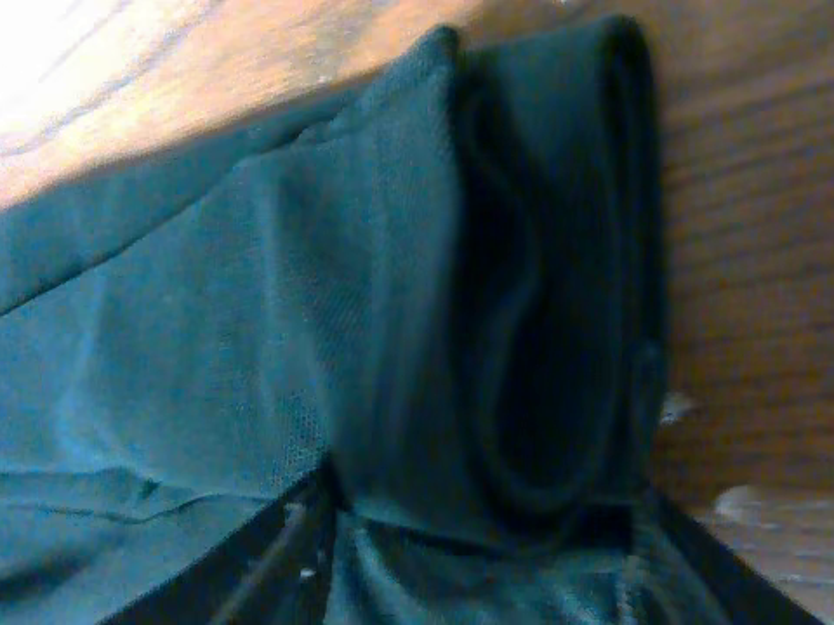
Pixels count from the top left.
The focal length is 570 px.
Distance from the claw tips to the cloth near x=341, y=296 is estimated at 0.045 m.
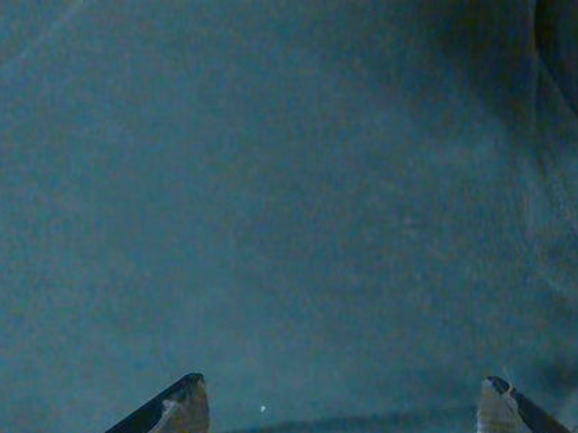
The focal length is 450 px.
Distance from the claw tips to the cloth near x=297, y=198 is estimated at 0.119 m.
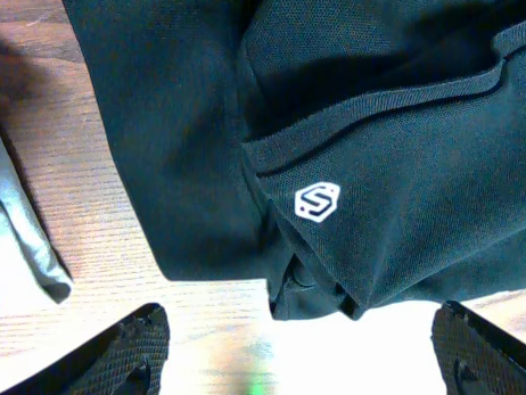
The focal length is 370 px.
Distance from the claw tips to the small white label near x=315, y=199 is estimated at 0.063 m.
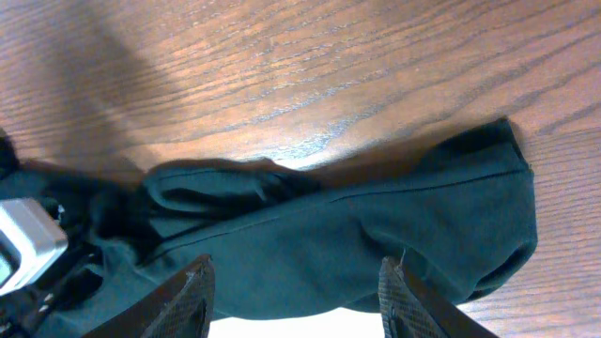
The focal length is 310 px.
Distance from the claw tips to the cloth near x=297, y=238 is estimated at 0.152 m.
